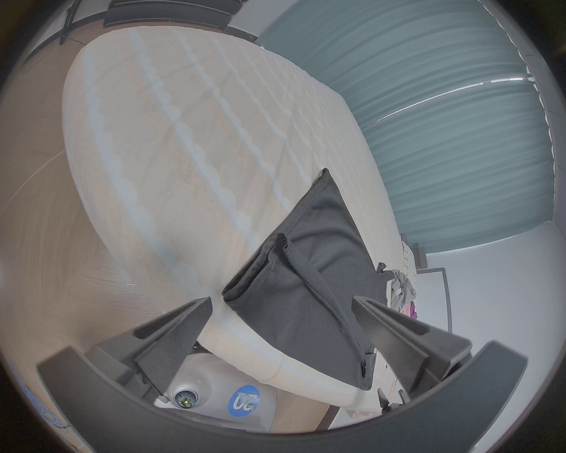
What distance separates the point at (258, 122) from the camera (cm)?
20.7 cm
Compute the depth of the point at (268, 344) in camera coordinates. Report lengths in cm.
15.3 cm
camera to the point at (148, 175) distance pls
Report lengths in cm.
10.2 cm
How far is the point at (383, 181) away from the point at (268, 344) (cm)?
180.5 cm
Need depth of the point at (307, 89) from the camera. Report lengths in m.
0.420 m
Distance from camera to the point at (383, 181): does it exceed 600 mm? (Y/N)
Y
